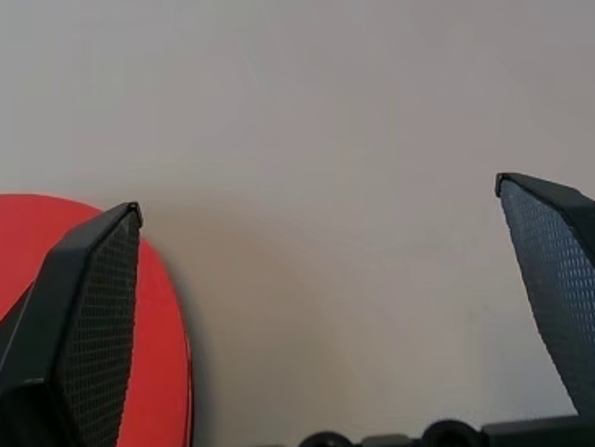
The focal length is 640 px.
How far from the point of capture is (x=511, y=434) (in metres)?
0.07

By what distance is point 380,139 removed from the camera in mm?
268

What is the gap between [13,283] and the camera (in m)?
0.21

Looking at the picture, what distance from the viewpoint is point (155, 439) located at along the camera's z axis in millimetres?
179

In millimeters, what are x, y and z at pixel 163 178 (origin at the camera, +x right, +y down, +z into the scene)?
(-51, -17, 246)

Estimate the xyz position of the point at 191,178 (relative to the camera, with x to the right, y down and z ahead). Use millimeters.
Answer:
(-40, -17, 247)

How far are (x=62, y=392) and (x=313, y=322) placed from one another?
0.12 meters

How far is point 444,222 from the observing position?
238 mm

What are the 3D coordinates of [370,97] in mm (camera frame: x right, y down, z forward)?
(33, -57, 288)

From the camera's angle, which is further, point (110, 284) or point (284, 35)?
point (284, 35)

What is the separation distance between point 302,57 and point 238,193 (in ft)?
0.32

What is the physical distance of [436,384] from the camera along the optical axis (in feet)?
0.64

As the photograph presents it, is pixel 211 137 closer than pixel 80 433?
No

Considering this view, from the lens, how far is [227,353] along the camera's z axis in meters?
0.20

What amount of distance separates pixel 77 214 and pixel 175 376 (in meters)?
0.07

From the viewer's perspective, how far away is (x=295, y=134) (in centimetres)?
26.7

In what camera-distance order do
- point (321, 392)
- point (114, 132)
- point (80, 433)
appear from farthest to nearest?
point (114, 132) > point (321, 392) > point (80, 433)

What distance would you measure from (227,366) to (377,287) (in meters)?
0.06

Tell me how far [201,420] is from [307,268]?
61 mm

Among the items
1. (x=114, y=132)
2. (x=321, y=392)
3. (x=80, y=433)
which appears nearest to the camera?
(x=80, y=433)

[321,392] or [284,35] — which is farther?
[284,35]

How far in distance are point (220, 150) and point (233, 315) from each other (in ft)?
0.26

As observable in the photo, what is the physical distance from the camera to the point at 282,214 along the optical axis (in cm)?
23.7
